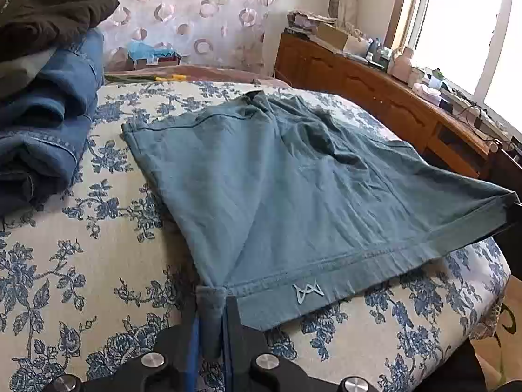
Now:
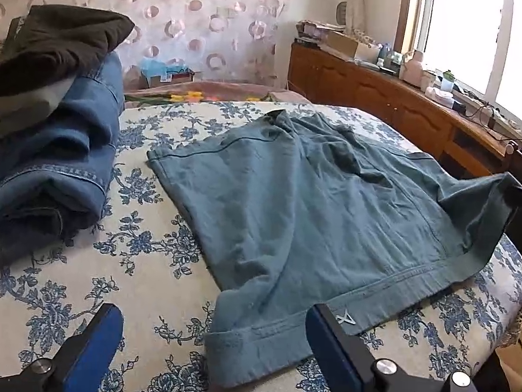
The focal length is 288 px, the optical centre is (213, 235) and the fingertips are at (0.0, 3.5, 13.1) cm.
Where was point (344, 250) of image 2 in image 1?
[312, 224]
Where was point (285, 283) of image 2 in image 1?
[252, 250]
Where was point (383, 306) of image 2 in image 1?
[350, 281]
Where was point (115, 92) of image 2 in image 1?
[94, 65]
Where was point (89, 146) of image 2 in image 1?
[64, 115]
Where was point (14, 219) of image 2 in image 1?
out of view
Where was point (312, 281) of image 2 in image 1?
[280, 250]
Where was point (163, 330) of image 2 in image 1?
[123, 292]
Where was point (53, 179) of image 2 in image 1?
[26, 143]
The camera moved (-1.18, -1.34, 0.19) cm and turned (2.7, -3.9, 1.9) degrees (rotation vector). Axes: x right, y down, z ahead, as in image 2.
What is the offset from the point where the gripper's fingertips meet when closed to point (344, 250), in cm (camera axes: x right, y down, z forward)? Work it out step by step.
Match in image 1: (312, 224)
Lens distortion: too large to triangulate
Estimated depth ≈ 20.9 cm
Right of the camera ≈ 10.3 cm
Down from the camera ≈ 1.2 cm
From the fingertips = (right, down, depth) - fingertips = (10.3, 1.2, 20.9) - (0.0, 3.5, 13.1) = (10.3, -2.3, 7.8) cm
Between the fingers? no
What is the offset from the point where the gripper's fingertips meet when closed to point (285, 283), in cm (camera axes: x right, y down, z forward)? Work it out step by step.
Match in image 1: (252, 250)
Lens distortion: small
Without the rotation = (252, 250) rotated by (-2.7, 3.9, -1.9) degrees = (273, 262)
Disparity in y = 262 - 283 = -21 px
Pixels from centre = 262 - 235 = 27 px
Depth = (focal length * move down - pixels from centre * move ahead) / disparity = (288 * (-1.34) - 27 * 0.19) / (-21) = (-385.92 - 5.13) / (-21) = -391.05 / (-21) = 18.6 cm
Right of the camera ≈ 4.8 cm
Down from the camera ≈ 3.2 cm
From the fingertips = (right, down, depth) - fingertips = (4.8, 3.2, 18.6) - (0.0, 3.5, 13.1) = (4.8, -0.3, 5.5) cm
Between the fingers? no
